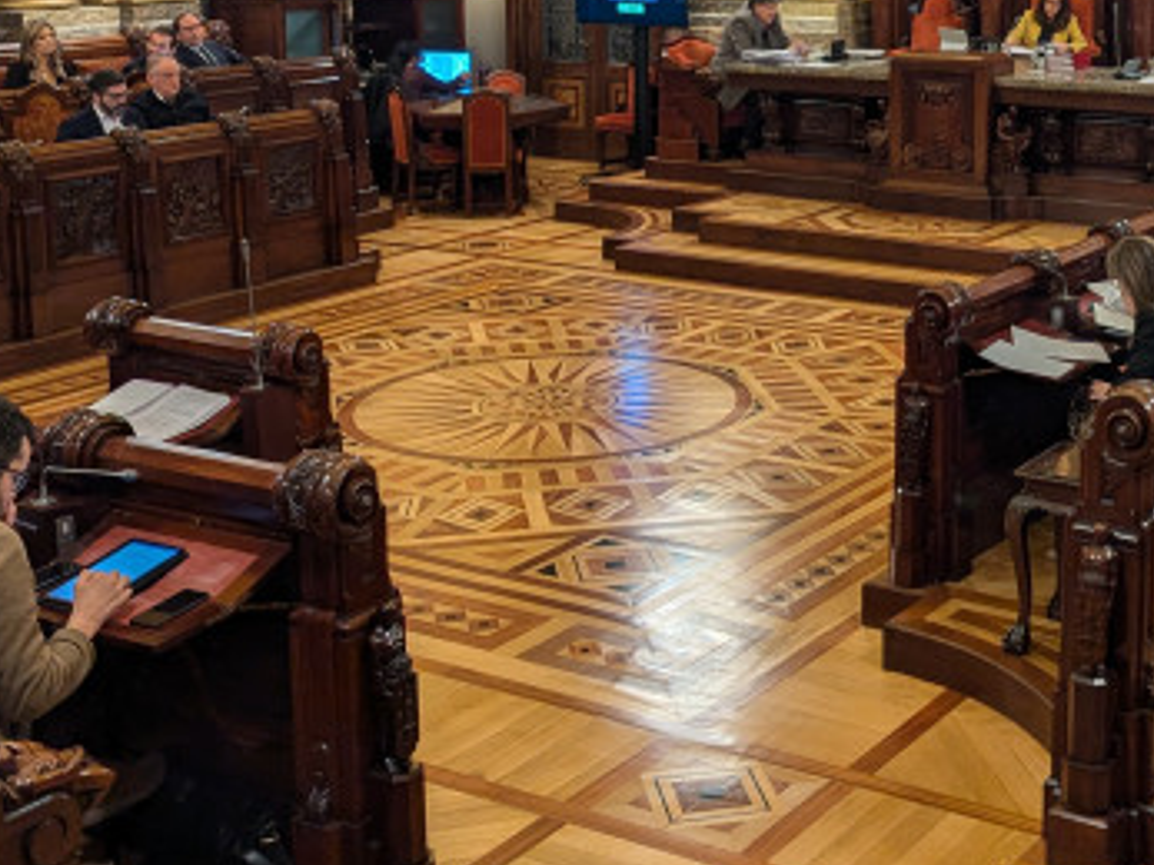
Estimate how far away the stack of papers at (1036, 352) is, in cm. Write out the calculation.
Edges: (989, 339), (1108, 363)
Real span: about 36.7 cm
Span in the image = sqrt((1108 - 989)^2 + (363 - 339)^2) = 121 px
Focal length: about 1960 px
Distance from the camera = focal length * real span / span in the image = 1960 * 36.7 / 121 = 594.5 cm
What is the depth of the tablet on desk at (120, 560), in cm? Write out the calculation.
Edges: (45, 605), (178, 545)
Real span: about 31.3 cm
Span in the image = sqrt((178 - 45)^2 + (605 - 545)^2) = 146 px
Distance from the camera = focal length * real span / span in the image = 1960 * 31.3 / 146 = 420.2 cm
